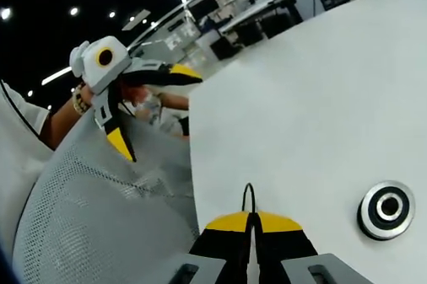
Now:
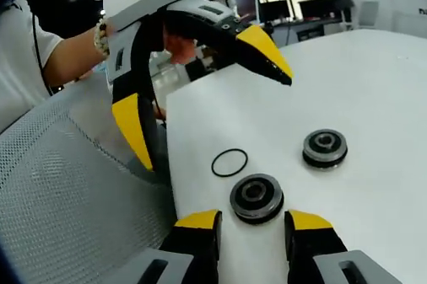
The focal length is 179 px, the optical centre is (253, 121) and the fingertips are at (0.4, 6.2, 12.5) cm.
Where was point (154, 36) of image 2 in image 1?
[118, 94]
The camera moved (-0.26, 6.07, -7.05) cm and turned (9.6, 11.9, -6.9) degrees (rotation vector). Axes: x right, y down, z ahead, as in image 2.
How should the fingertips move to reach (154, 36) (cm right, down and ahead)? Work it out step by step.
In image 1: (118, 94)
Lens distortion: significant, but it mostly cancels in the depth
With the camera's turn undone = (118, 94) rotated by (-9.6, -11.9, 6.9) degrees = (55, 100)
Shift in x = 55 − 154 = -99 px
Pixels from centre = 55 − 253 = -198 px
Depth = (focal length × move right − pixels from centre × move ahead) ÷ shift = (179 × (-0.26) − (-198) × (-7.05)) ÷ (-99) = (-46.54 − 1395.9) ÷ (-99) = -1442.44 ÷ (-99) = 14.6 cm
Right of the camera ≈ -10.1 cm
Down from the camera ≈ -8.7 cm
From the fingertips = (right, down, depth) − fingertips = (-10.1, -8.7, 14.6) − (0.4, 6.2, 12.5) = (-10.5, -14.9, 2.1) cm
Between the fingers? no
